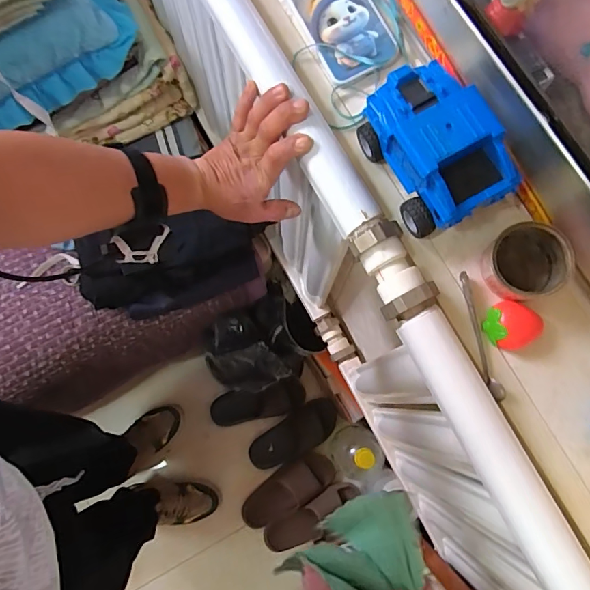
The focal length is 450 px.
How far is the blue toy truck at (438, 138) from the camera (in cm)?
40.4
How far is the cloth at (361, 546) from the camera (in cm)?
51.4
